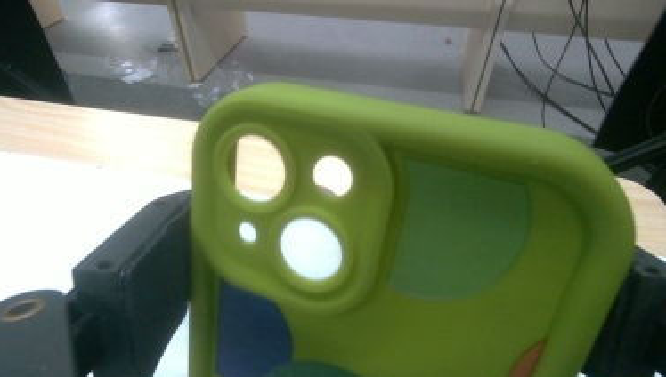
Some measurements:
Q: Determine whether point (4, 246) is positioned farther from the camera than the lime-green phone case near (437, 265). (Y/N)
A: Y.
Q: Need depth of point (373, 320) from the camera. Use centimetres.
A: 7.7 centimetres.
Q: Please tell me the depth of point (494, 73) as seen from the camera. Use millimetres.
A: 1736 millimetres.
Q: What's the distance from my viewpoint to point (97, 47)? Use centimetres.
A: 190.6 centimetres.
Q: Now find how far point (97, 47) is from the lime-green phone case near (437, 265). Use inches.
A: 91.5 inches.
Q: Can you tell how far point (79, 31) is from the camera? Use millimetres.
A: 2051 millimetres.
